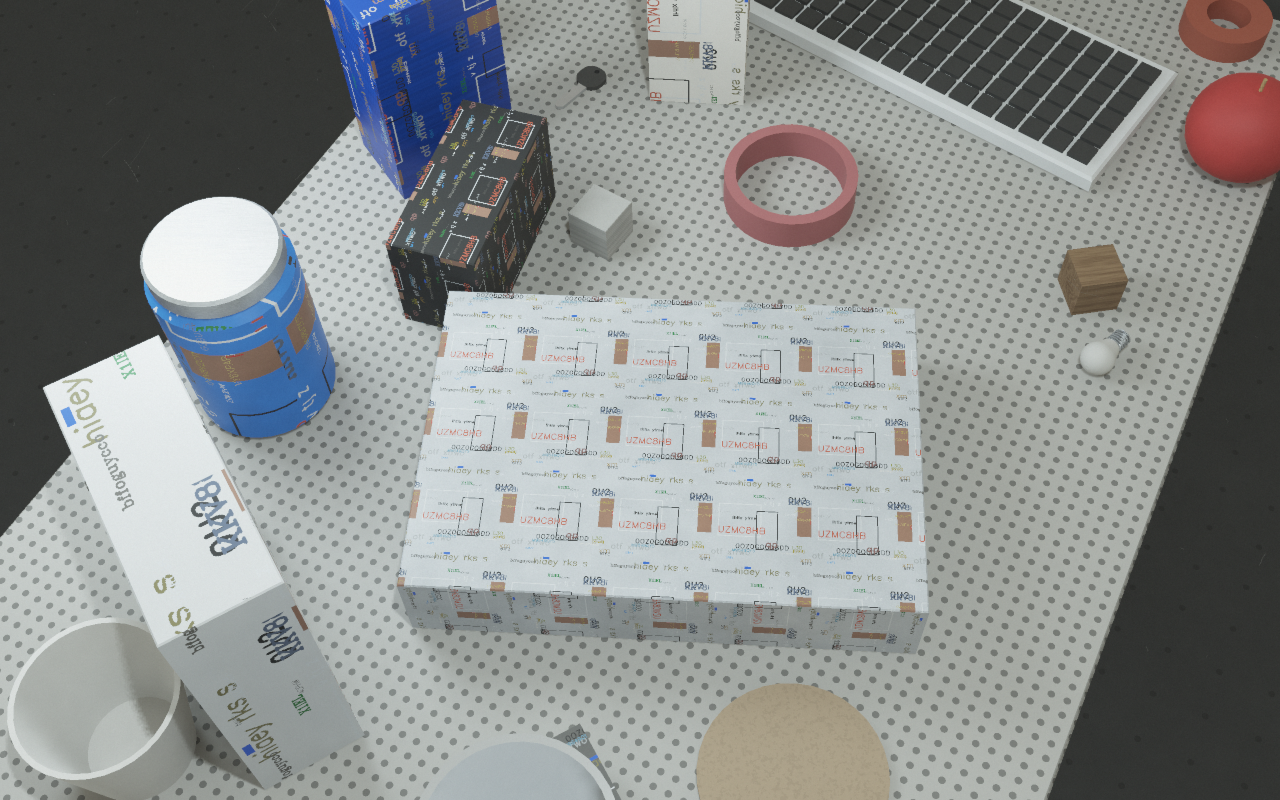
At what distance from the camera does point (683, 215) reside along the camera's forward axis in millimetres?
998

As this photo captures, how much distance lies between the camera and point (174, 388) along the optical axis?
695mm

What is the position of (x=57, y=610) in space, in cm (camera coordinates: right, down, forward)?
(-34.2, 12.4, 84.5)

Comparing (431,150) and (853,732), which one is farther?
(431,150)

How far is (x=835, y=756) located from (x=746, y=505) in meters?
0.14

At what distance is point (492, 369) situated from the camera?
863mm

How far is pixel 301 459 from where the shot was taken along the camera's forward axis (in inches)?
35.32

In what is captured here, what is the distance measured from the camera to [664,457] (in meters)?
0.83

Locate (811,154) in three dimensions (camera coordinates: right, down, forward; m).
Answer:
(0.121, -0.174, 1.018)

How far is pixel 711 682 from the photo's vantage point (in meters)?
0.81

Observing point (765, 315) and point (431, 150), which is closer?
point (765, 315)

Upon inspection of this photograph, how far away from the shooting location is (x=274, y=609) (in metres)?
0.65

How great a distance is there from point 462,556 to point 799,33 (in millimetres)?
506

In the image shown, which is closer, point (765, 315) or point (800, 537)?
point (800, 537)

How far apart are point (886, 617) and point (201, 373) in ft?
1.38

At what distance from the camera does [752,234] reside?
38.67 inches

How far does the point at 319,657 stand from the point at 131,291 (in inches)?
52.16

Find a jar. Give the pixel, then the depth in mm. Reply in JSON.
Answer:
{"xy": [238, 315], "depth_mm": 806}
